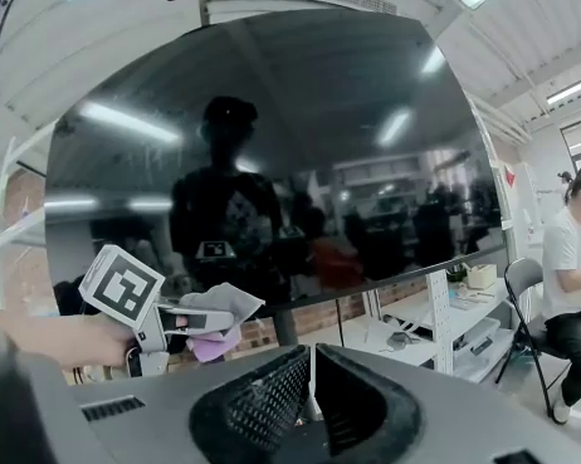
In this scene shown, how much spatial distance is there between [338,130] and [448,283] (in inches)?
63.70

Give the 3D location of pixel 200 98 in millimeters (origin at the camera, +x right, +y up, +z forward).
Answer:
(-185, 270, 334)

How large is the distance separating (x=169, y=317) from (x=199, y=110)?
368 mm

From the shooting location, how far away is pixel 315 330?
3.821ft

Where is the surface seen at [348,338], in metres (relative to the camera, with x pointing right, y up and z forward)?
(0.312, -0.584, 0.901)

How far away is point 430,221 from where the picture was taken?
0.303m

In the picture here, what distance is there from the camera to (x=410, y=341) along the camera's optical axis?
2.133 feet

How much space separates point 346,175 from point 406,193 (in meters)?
0.119

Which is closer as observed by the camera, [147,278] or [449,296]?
[147,278]

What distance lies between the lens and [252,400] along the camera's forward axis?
5.7 centimetres

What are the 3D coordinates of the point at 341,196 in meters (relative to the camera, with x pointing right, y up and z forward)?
(0.086, 0.061, 0.315)

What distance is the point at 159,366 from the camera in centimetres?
16.1

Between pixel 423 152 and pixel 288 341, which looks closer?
pixel 423 152

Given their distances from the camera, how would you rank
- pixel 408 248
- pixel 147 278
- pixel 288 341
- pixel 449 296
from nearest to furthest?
pixel 147 278
pixel 408 248
pixel 288 341
pixel 449 296

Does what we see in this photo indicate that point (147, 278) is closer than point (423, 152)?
Yes

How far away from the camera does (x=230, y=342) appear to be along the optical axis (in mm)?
249

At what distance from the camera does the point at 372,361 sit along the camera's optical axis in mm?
71

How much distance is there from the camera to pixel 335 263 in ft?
1.019

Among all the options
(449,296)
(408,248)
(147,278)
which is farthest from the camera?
(449,296)

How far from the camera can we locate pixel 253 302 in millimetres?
281

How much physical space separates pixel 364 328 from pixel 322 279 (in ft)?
2.917

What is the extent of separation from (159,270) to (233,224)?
177mm

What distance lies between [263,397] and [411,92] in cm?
52.6
